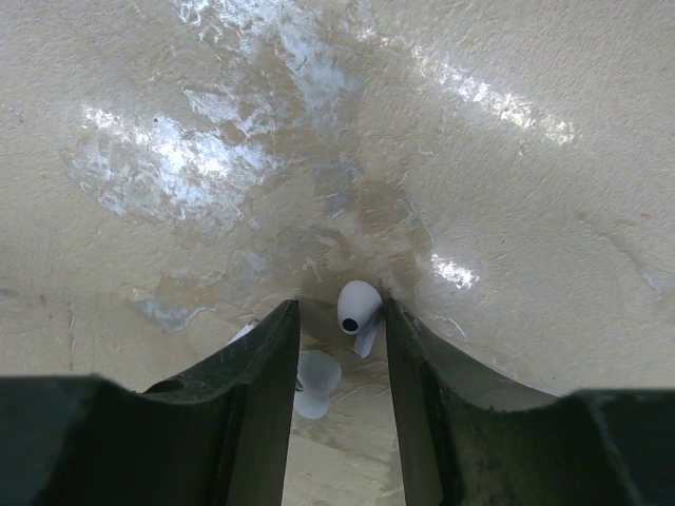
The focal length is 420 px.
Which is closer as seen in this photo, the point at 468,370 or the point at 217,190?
the point at 468,370

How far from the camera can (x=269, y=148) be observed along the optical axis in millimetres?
131

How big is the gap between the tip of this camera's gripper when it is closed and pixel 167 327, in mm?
68

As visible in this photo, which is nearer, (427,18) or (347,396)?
(427,18)

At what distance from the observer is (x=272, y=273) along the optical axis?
14.7 cm

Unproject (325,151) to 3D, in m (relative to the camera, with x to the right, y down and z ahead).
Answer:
(-0.006, -0.034, 0.131)

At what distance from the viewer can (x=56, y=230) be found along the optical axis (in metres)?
0.144

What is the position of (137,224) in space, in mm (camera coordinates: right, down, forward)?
(-72, -12, 142)

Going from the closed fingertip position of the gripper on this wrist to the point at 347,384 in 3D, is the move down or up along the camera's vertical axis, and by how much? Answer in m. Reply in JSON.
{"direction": "down", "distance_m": 0.031}

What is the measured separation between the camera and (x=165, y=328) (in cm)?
15.8

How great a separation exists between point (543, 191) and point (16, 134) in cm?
17.1

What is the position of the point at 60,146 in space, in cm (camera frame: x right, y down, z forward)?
(-9.3, -3.7, 13.3)

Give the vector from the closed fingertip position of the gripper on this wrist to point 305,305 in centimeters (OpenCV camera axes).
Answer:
(-1.3, -0.1, 0.2)

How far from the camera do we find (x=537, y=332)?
15.2cm

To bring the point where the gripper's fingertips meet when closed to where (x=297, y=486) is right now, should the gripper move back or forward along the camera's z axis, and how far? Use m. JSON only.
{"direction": "forward", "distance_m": 0.038}

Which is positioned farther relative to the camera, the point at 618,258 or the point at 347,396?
the point at 347,396

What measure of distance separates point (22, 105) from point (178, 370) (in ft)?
0.346

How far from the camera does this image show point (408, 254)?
0.142 m

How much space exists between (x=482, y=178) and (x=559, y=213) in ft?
0.094

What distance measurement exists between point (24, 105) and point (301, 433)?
15.4 centimetres

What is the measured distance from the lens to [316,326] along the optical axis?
0.155 meters

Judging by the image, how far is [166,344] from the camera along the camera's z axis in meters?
0.161

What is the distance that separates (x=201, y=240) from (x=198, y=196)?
1.6cm

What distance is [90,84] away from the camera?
4.95 inches

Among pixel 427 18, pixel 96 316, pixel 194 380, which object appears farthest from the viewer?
pixel 96 316

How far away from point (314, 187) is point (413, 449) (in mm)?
83

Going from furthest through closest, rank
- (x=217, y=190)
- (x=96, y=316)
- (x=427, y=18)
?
(x=96, y=316)
(x=217, y=190)
(x=427, y=18)
